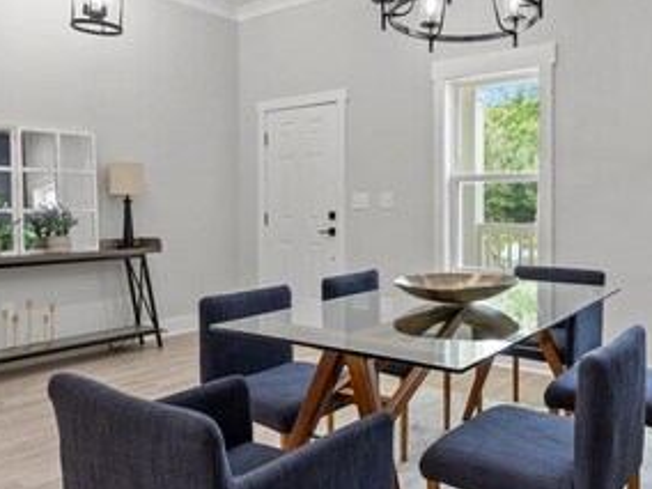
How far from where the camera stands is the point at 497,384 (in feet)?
12.4

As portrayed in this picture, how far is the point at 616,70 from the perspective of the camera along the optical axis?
3455 mm

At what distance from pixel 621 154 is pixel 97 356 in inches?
158

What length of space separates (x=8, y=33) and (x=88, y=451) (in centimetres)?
420

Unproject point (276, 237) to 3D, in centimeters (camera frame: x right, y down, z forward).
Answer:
(-41, -9, 588)

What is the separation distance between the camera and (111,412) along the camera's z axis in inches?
50.3

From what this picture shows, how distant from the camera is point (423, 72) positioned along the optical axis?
4483 millimetres

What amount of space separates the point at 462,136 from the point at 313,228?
169 centimetres

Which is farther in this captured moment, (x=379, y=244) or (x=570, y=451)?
(x=379, y=244)

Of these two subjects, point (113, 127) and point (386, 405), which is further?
point (113, 127)

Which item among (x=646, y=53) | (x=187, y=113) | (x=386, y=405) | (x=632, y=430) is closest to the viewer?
(x=632, y=430)

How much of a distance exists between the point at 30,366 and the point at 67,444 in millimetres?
3741

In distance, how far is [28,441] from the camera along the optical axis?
11.2 feet

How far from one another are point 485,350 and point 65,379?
99cm

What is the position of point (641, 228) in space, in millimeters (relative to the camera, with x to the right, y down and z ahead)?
(1912, -95, 3436)

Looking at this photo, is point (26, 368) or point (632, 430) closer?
point (632, 430)

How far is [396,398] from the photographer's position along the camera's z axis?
2.06 metres

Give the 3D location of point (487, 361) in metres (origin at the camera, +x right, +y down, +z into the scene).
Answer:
(0.44, 0.31, 1.63)

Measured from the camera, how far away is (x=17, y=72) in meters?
4.73

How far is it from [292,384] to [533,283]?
1.17 meters

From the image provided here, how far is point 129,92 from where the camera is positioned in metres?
5.35

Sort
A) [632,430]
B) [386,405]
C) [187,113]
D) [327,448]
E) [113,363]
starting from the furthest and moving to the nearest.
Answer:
[187,113] > [113,363] > [386,405] > [632,430] > [327,448]

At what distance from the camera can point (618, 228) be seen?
3533 millimetres
